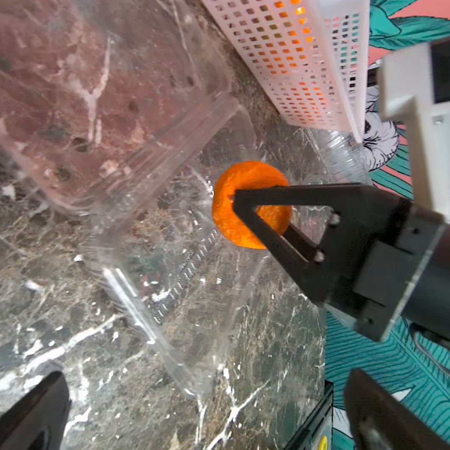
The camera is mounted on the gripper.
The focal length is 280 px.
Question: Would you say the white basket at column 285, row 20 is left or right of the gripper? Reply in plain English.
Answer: Right for the white basket.

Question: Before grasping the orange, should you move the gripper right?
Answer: yes

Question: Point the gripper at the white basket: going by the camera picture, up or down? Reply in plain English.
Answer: Should be up.

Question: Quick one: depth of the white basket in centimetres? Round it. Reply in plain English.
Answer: 25 cm or so.

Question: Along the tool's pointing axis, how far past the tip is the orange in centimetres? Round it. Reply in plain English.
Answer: About 13 cm, forward only.

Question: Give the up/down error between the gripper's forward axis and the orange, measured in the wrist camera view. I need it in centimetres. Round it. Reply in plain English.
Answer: Approximately 3 cm up.

